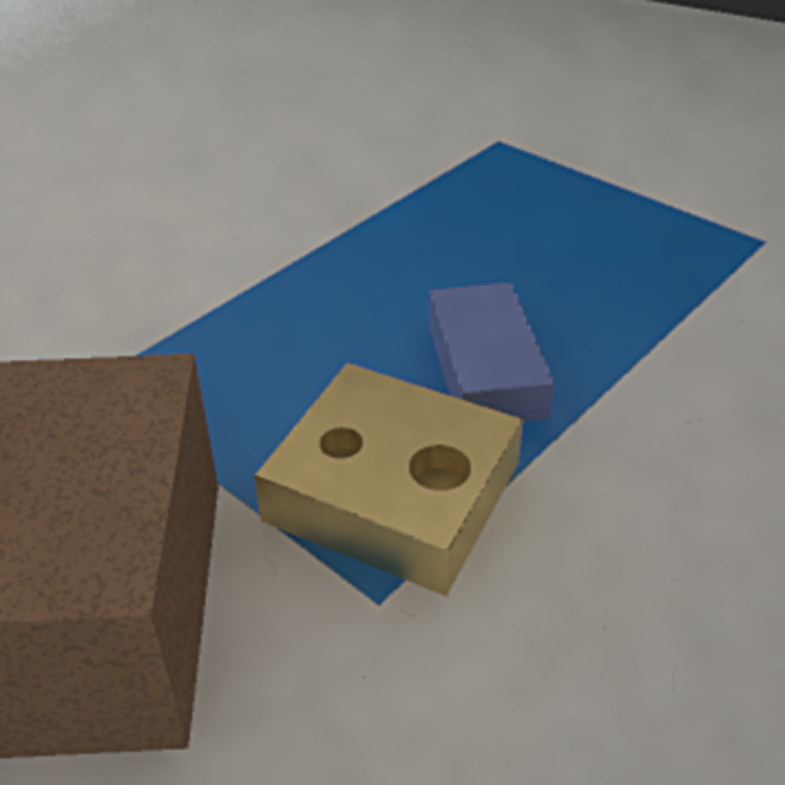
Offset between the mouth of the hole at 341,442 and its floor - 1.3cm
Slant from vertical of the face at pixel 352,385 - 90°
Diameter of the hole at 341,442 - 1.9cm
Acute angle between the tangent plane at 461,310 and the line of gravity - 90°
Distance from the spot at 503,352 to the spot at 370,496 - 11.6cm
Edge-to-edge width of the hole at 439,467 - 2.7cm
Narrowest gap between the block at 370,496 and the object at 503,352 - 0.9cm
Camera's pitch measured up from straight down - 48°
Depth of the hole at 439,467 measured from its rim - 1.5cm
